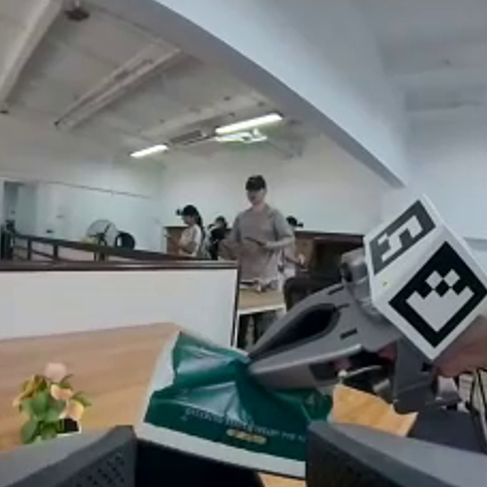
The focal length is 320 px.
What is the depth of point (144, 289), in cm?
129.7
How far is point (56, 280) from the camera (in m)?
1.040
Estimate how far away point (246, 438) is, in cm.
22.4
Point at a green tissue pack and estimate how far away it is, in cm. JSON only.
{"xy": [206, 409], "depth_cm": 22.9}
